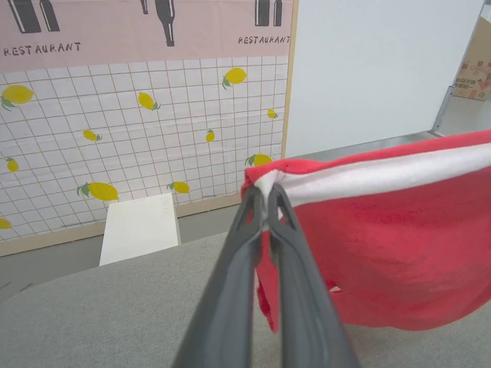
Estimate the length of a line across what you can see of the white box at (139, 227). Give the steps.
Actual size ≈ 23.2 cm
Opposite edges: (104, 235), (177, 219)
Size in pixels = √((177 - 104)² + (235 - 219)²) = 75 px
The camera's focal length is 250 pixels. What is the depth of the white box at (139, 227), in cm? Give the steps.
Distance from the camera = focal length · actual size / size in pixels = 250 · 23.2 / 75 = 77.3 cm
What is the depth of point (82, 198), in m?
0.85
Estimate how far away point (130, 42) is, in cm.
65.3
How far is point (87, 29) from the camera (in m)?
0.60
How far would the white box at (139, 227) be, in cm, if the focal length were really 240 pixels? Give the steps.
Distance from the camera = focal length · actual size / size in pixels = 240 · 23.2 / 75 = 74.2 cm
